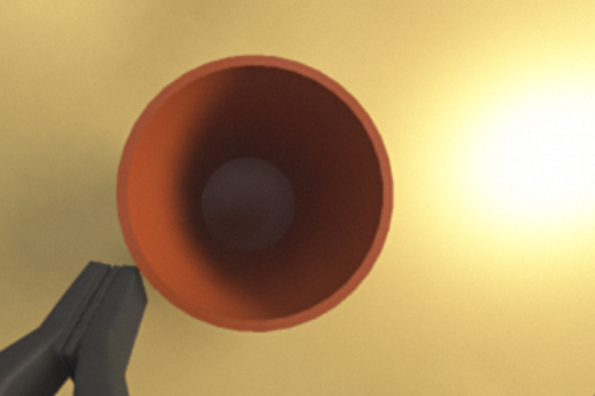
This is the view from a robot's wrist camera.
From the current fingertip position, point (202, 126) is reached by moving 0.016 meters right, 0.027 meters up and 0.046 meters forward.
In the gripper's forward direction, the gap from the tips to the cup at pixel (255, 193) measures 0.083 meters.
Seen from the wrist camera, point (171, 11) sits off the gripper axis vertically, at 0.067 meters up.
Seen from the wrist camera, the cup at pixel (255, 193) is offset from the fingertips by 0.029 meters right.
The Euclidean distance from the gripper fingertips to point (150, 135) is 0.040 meters.
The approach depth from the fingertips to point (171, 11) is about 0.131 meters.
